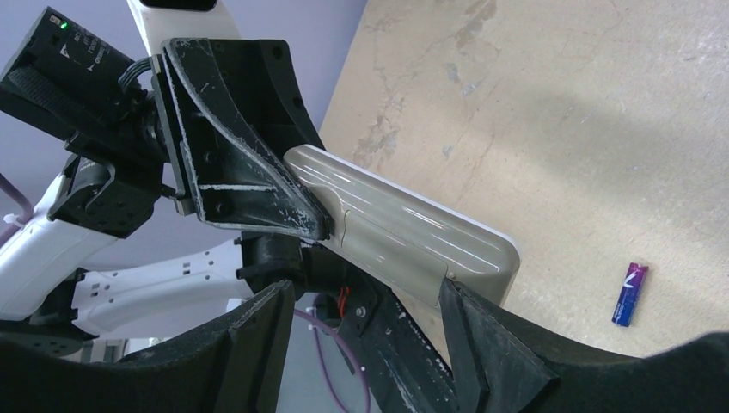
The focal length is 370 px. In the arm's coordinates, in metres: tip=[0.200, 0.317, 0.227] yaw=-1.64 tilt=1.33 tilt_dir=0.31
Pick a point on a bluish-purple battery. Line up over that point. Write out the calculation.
Bluish-purple battery: pixel (636, 270)
Where the gripper would land: (411, 281)
Offset right in the image ≈ 0.019 m
Offset up in the image ≈ 0.018 m
Image right, in the arm's axes = (cos(yaw), sin(yaw)) = (cos(-1.64), sin(-1.64)) = (-0.069, -0.998)
Image up, in the arm's axes = (-sin(yaw), cos(yaw)) = (0.998, -0.069)
Move = offset right × image right + offset up × image up = 0.019 × (-0.069, -0.998) + 0.018 × (0.998, -0.069) = (0.017, -0.020) m
New position = tip + move = (0.200, 0.317) + (0.017, -0.020) = (0.217, 0.297) m
Distance to move = √(0.017² + (-0.020)²) = 0.026 m
Already lined up (within 0.02 m)? 0.026 ≥ 0.02, so no
